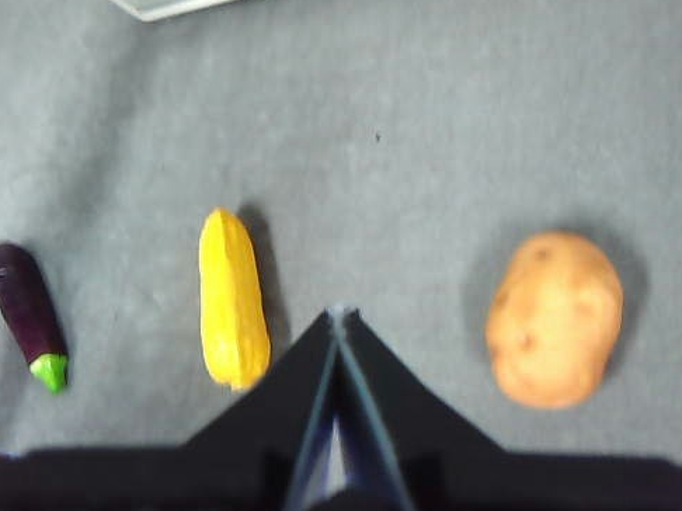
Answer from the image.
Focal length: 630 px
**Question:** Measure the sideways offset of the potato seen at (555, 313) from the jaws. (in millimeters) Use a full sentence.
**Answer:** The lateral move that lines the hand up with the potato seen at (555, 313) is 105 mm to the right.

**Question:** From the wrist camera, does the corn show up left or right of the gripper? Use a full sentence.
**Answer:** Horizontally, the corn is offset from the gripper to the left.

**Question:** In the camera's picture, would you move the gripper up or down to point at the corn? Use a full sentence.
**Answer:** In the wrist camera frame, the gripper points at the corn by going down.

